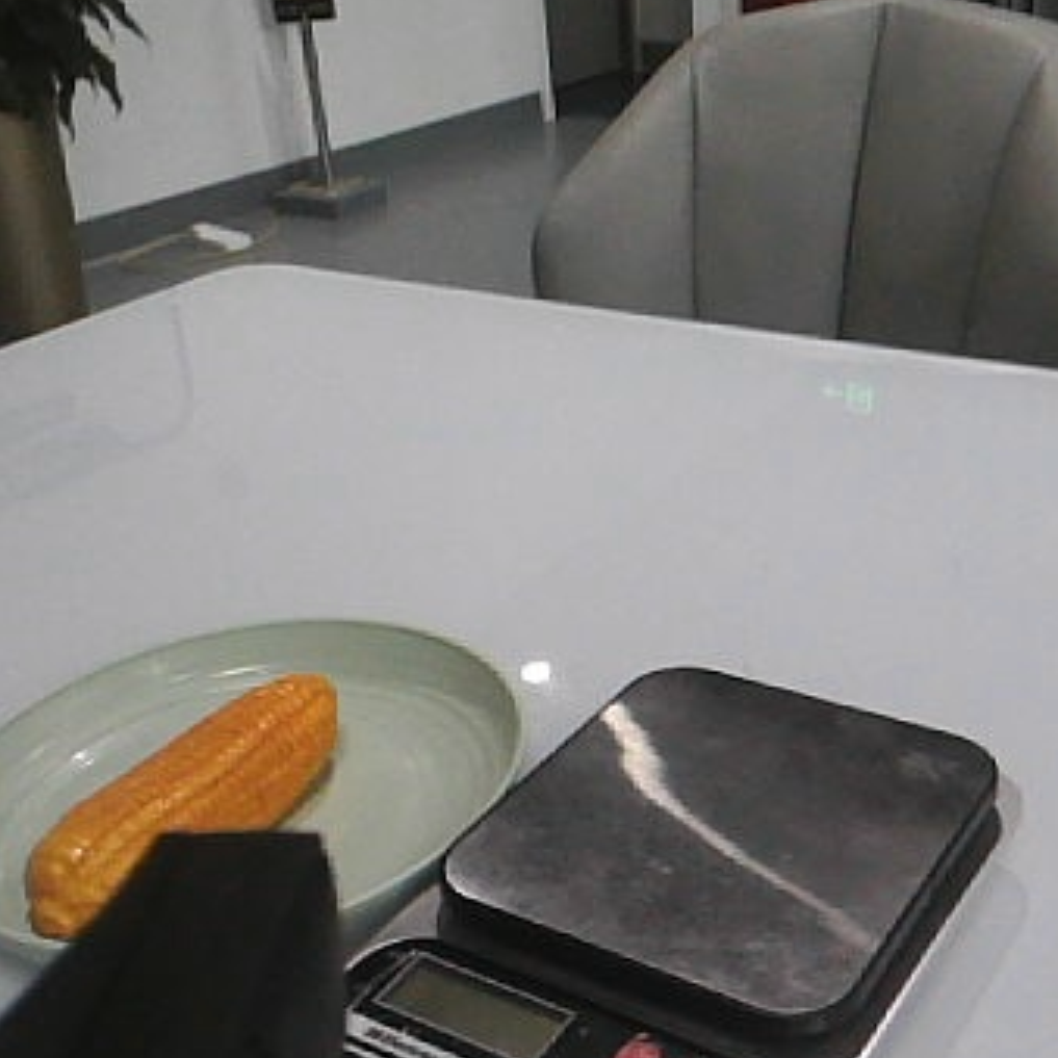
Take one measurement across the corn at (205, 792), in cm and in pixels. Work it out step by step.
Physical size ≈ 12.1 cm
Endpoints: (28, 907), (335, 709)
Size in pixels = √((335 − 28)² + (907 − 709)²) = 365 px
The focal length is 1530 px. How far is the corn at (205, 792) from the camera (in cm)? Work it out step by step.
Distance = focal length × physical size / size in pixels = 1530 × 12.1 / 365 = 50.7 cm
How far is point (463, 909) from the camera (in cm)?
44.7
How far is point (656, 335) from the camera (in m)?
1.022
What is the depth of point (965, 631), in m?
0.647
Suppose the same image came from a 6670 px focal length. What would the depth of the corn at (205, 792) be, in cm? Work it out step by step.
Distance = focal length × physical size / size in pixels = 6670 × 12.1 / 365 = 221.1 cm
